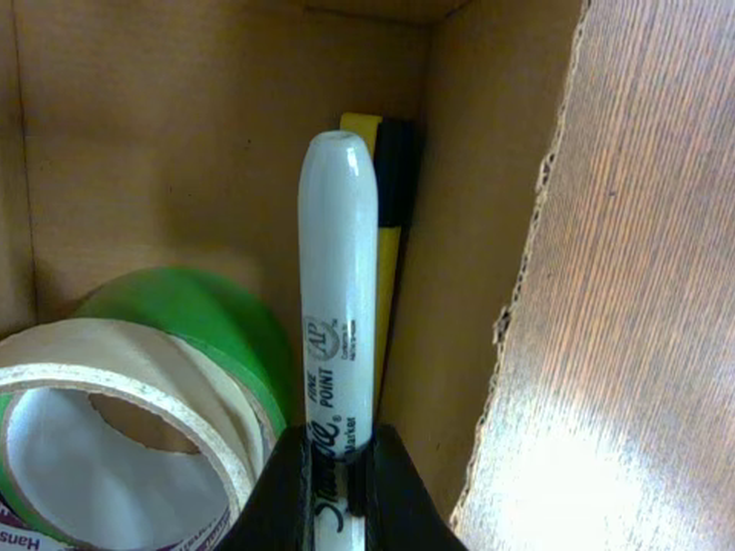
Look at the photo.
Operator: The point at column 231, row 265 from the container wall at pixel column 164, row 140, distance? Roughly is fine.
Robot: 5 centimetres.
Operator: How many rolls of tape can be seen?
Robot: Two
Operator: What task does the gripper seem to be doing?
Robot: Moving a marker into or out of a box
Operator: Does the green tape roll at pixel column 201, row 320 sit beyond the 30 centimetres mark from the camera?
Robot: No.
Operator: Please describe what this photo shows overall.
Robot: A dark gripper holds a white Sharpie marker over an open cardboard box. Inside the box are a green roll of tape, a beige roll of tape and a long yellow and black object lying against the side. The box sits on a surface with a brown wood-grain look.
